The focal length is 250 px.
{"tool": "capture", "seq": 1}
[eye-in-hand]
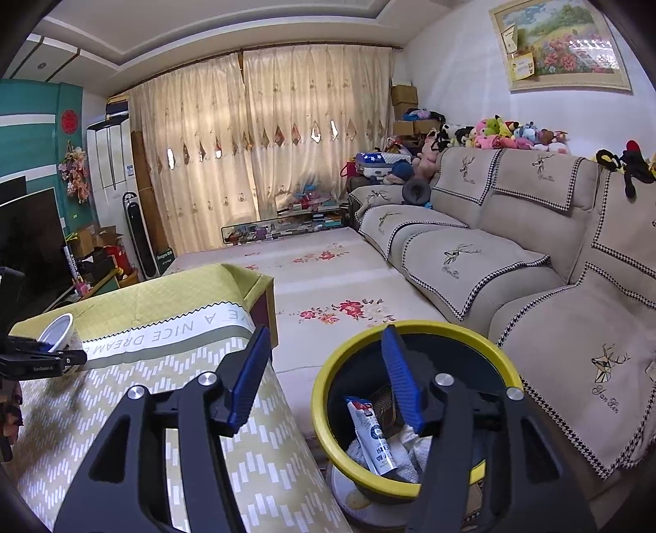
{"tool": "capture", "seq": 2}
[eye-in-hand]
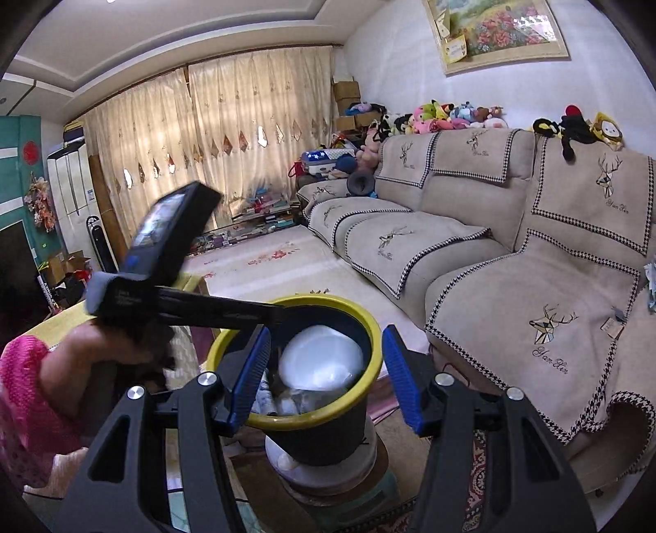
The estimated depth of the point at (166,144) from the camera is two hundred fifteen centimetres.
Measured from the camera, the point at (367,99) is two hundred twenty-nine centimetres away.
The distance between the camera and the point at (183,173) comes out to two hundred thirty-eight centimetres.
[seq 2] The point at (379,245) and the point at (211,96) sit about two hundred fifty-three centimetres from each other.
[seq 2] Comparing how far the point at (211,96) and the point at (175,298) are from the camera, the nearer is the point at (175,298).
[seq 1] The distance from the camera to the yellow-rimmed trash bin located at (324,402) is twenty-three centimetres.
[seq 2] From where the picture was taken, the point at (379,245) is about one hundred twelve centimetres away.
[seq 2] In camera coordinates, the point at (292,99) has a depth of two hundred thirty-eight centimetres.
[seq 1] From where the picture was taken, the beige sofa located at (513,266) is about seventy-eight centimetres away.
